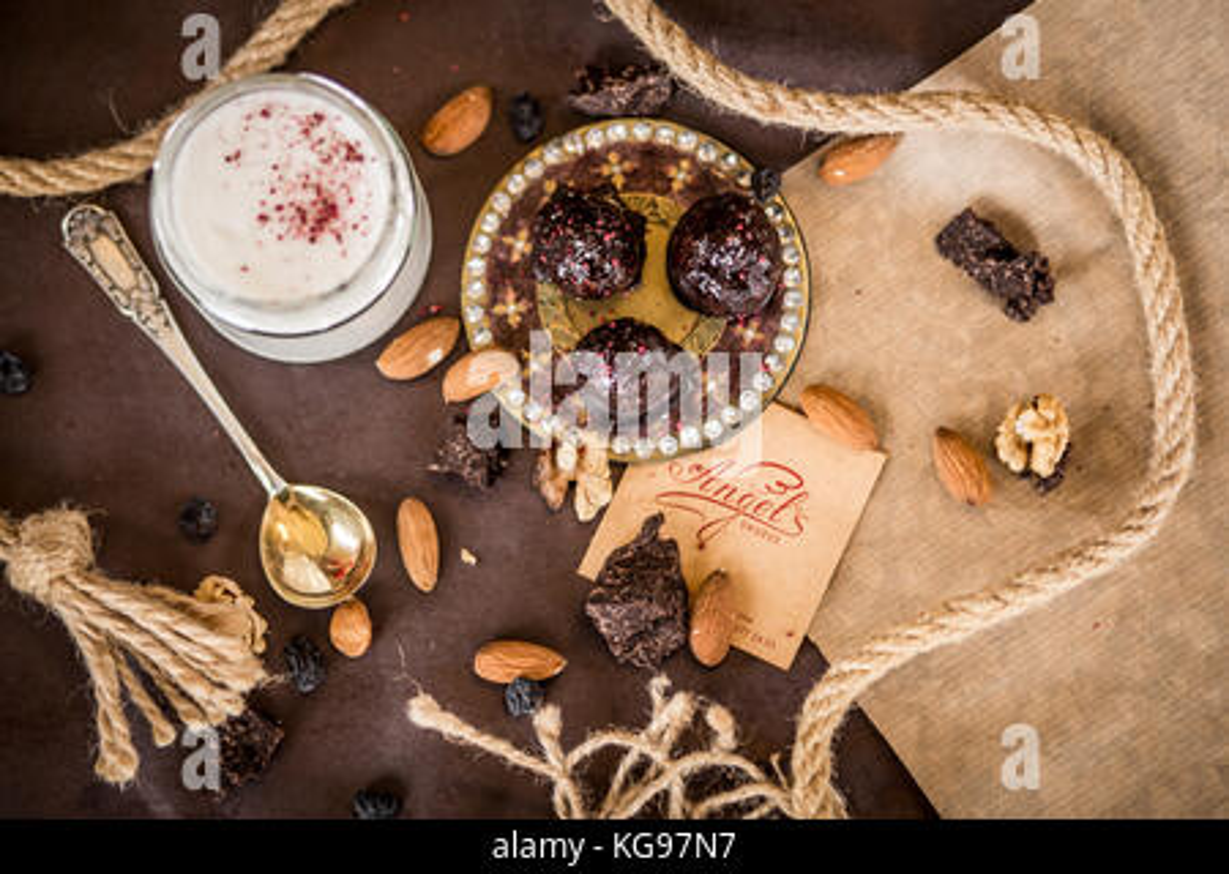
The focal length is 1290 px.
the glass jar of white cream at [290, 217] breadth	6 cm
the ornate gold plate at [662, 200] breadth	9 cm
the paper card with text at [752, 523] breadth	6 cm
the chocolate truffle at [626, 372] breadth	3 cm
